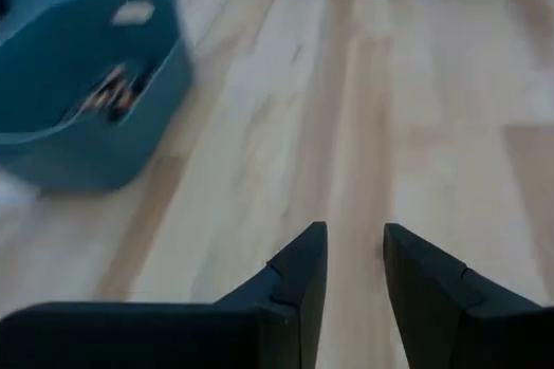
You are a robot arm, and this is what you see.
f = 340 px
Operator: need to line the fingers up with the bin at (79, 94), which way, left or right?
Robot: Left!
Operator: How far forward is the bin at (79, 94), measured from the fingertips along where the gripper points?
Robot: Looks like 275mm.
